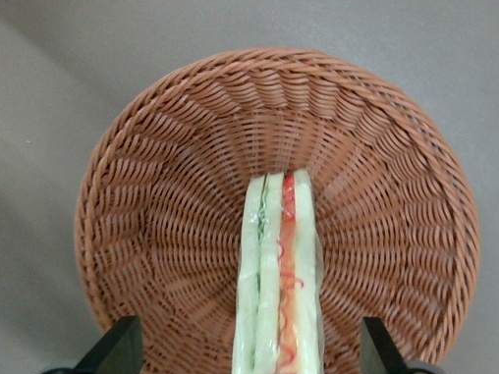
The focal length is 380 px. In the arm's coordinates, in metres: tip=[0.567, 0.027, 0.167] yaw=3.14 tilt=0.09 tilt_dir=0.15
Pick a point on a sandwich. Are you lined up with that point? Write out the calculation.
Sandwich: pixel (278, 285)
Where the gripper would land: (274, 260)
Error right in the image ≈ 0.003 m
Error up in the image ≈ -0.013 m
Image right, in the arm's axes = (cos(yaw), sin(yaw)) = (cos(3.14), sin(3.14)) = (-1.000, 0.002)
Image up, in the arm's axes = (-sin(yaw), cos(yaw)) = (-0.002, -1.000)
Move = error right × image right + error up × image up = 0.003 × (-1.000, 0.002) + (-0.013) × (-0.002, -1.000) = (-0.003, 0.013) m
Goal = tip + move = (0.567, 0.027) + (-0.003, 0.013) = (0.564, 0.040) m
Distance to move = √((-0.003)² + 0.013²) = 0.013 m
Lined up (within 0.02 m)? 0.013 < 0.02, so yes
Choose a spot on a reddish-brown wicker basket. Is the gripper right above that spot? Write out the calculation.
Reddish-brown wicker basket: pixel (162, 207)
Where the gripper would land: (274, 260)
Error right in the image ≈ -0.102 m
Error up in the image ≈ 0.019 m
Image right, in the arm's axes = (cos(yaw), sin(yaw)) = (cos(3.14), sin(3.14)) = (-1.000, 0.002)
Image up, in the arm's axes = (-sin(yaw), cos(yaw)) = (-0.002, -1.000)
Move = error right × image right + error up × image up = -0.102 × (-1.000, 0.002) + 0.019 × (-0.002, -1.000) = (0.102, -0.019) m
Goal = tip + move = (0.567, 0.027) + (0.102, -0.019) = (0.669, 0.008) m
Distance to move = √(0.102² + (-0.019)²) = 0.104 m
Lined up (within 0.02 m)? 0.104 ≥ 0.02, so no
